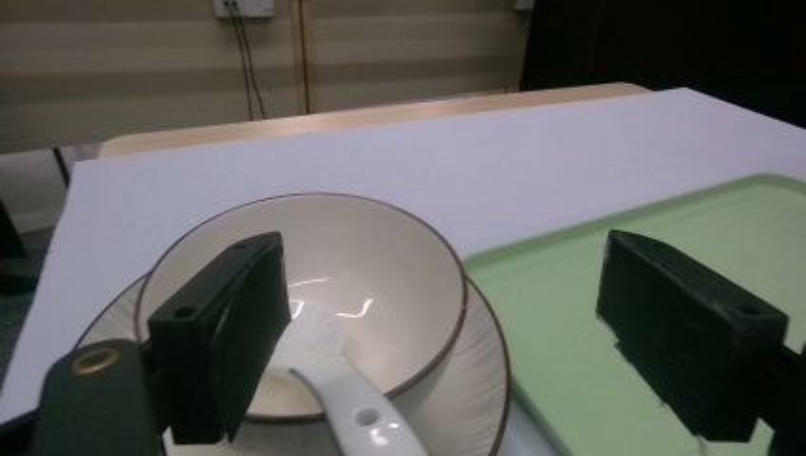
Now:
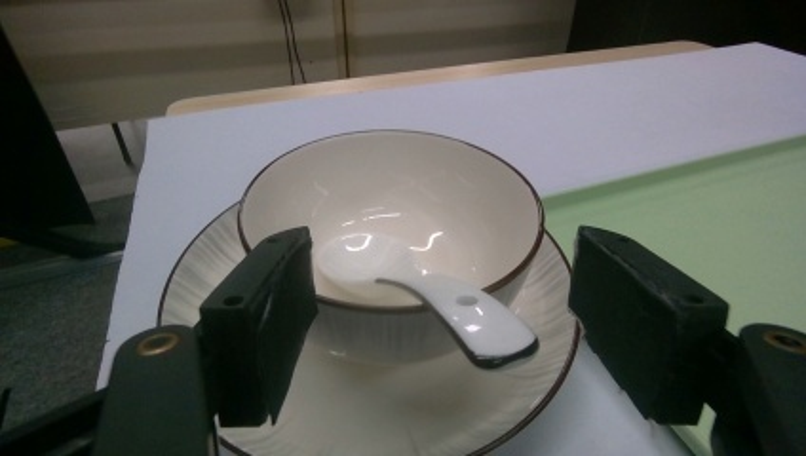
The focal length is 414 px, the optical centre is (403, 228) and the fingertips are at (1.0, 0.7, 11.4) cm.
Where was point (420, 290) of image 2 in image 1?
[323, 396]
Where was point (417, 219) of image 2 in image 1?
[349, 284]
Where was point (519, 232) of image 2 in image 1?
[444, 306]
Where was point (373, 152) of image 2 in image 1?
[305, 215]
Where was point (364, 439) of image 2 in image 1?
out of view
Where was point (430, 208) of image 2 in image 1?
[362, 272]
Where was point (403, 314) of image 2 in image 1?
[305, 424]
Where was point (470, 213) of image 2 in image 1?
[400, 280]
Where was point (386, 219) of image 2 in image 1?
[319, 284]
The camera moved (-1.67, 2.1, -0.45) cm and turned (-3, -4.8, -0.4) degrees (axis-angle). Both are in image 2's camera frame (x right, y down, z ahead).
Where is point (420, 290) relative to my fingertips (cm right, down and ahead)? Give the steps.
In image 1: (323, 396)
Lens distortion: small
With the camera's turn undone = (323, 396) rotated by (3, 4.8, 0.4) degrees = (359, 369)
Disparity in y = 369 - 290 = 79 px
Pixels from centre = 369 - 228 = 141 px
Depth = (focal length * move down - pixels from centre * move ahead) / disparity = (414 * 2.1 - 141 * (-0.45)) / 79 = (869.4 - (-63.45)) / 79 = 932.85 / 79 = 11.8 cm
Right of the camera = (x - centre x) * depth / focal length = (420 - 403) * 11.8 / 414 = 0.5 cm
Down from the camera = (y - centre y) * depth / focal length = (290 - 228) * 11.8 / 414 = 1.8 cm
Offset = (right, down, depth) - fingertips = (0.5, 1.8, 11.8) - (1.0, 0.7, 11.4) = (-0.5, 1.1, 0.4) cm
Between the fingers? maybe
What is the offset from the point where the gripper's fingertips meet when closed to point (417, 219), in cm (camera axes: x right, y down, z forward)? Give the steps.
In image 1: (349, 284)
Lens distortion: small
With the camera's turn undone = (349, 284) rotated by (3, 4.8, 0.4) degrees = (384, 261)
Disparity in y = 261 - 219 = 42 px
Pixels from centre = 261 - 228 = 33 px
Depth = (focal length * move down - pixels from centre * move ahead) / disparity = (414 * 2.1 - 33 * (-0.45)) / 42 = (869.4 - (-14.85)) / 42 = 884.25 / 42 = 21.1 cm
Right of the camera = (x - centre x) * depth / focal length = (417 - 403) * 21.1 / 414 = 0.7 cm
Down from the camera = (y - centre y) * depth / focal length = (219 - 228) * 21.1 / 414 = -0.5 cm
Offset = (right, down, depth) - fingertips = (0.7, -0.5, 21.1) - (1.0, 0.7, 11.4) = (-0.3, -1.2, 9.7) cm
Between the fingers? no
